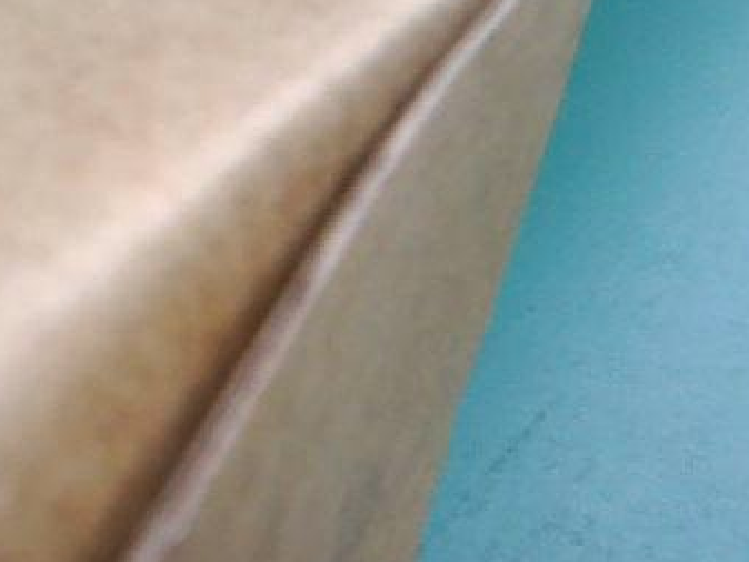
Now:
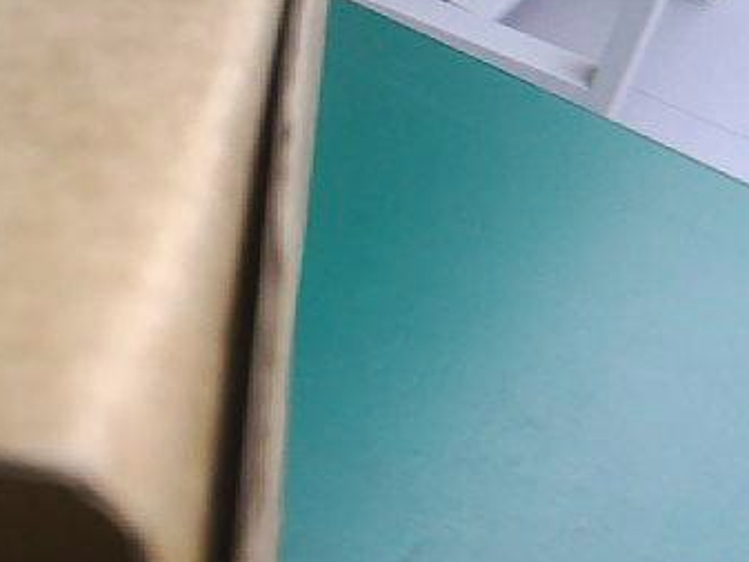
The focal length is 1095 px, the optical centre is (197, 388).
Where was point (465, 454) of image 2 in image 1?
[591, 303]
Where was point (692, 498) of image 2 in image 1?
out of view
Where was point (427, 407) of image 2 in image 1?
[542, 257]
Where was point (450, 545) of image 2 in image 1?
[581, 407]
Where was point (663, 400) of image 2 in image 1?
out of view
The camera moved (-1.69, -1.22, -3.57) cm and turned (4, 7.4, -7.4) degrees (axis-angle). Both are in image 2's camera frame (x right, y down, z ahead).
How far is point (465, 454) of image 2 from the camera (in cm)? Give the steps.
Same point in image 1: (591, 303)
Lens distortion: small
Without the rotation = (591, 303) rotated by (-4, -7.4, 7.4) degrees = (440, 422)
Shift in y = 422 - 454 = -32 px
Pixels from centre = 422 - 388 = 34 px
Depth = (focal length * move down - pixels from centre * move ahead) / shift = (1095 * (-1.22) - 34 * (-3.57)) / (-32) = (-1335.9 - (-121.38)) / (-32) = -1214.52 / (-32) = 38.0 cm
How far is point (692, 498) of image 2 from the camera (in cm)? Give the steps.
Same point in image 1: out of view, so can't triangulate
Depth by eye ~ 37.2 cm
